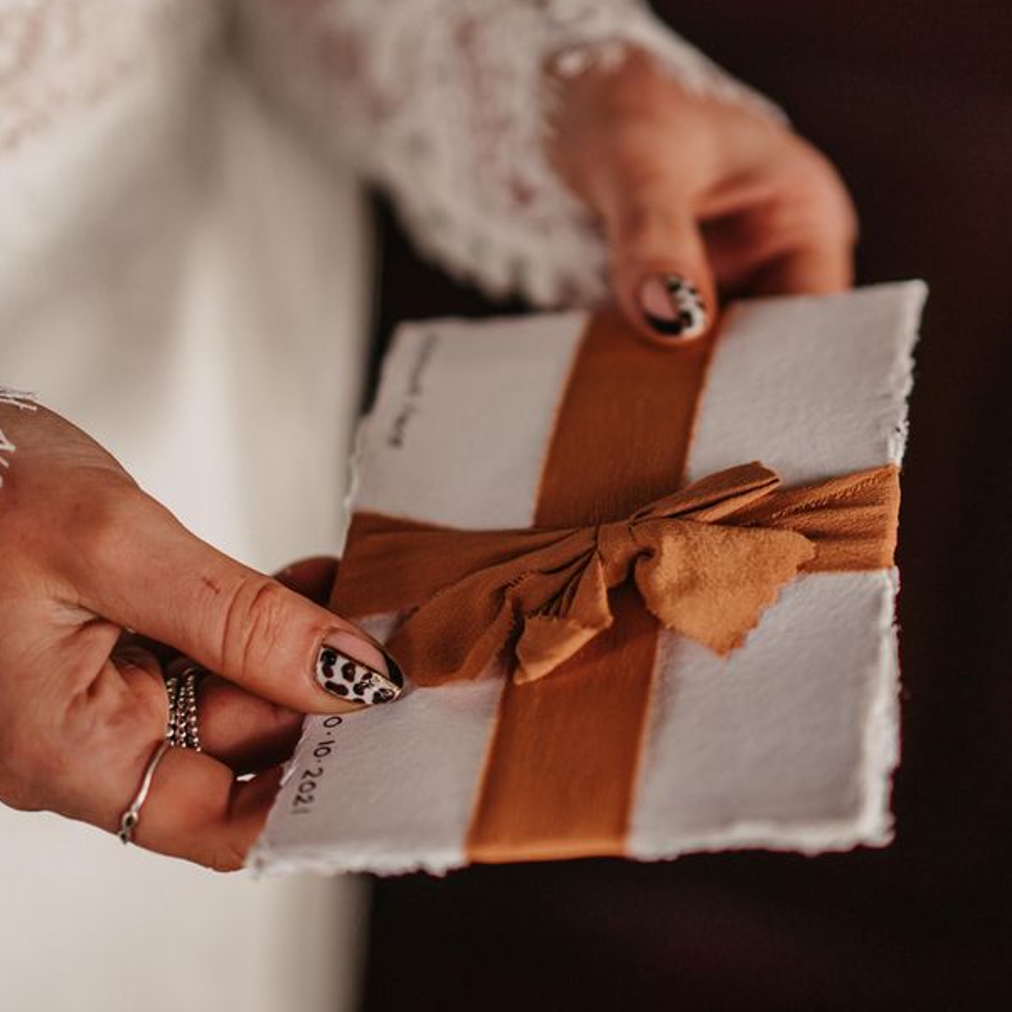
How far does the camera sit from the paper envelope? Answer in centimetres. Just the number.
36.1
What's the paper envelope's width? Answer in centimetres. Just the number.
13.1
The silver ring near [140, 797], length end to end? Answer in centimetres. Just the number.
2.1
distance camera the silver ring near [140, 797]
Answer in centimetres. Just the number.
37.3
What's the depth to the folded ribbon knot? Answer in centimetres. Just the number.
38.4
